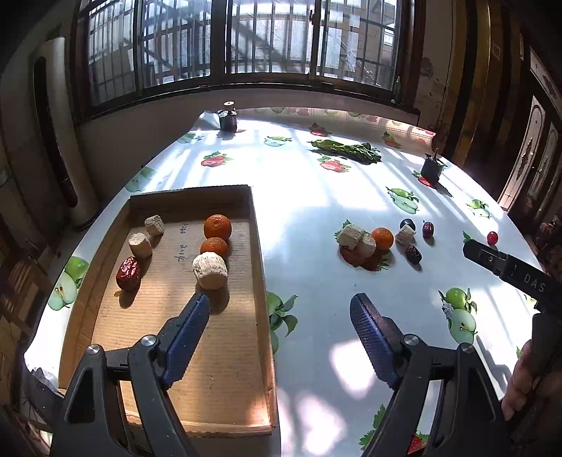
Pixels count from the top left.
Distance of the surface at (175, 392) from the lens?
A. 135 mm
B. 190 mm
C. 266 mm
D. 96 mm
A.
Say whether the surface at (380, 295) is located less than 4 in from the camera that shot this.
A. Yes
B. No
B.
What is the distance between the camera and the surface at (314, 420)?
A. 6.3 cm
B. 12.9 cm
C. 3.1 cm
B.
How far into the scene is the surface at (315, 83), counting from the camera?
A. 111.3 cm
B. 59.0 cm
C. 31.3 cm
A.
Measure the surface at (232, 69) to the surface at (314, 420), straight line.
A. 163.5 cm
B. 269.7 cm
A.
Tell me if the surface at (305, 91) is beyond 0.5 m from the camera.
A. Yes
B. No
A.
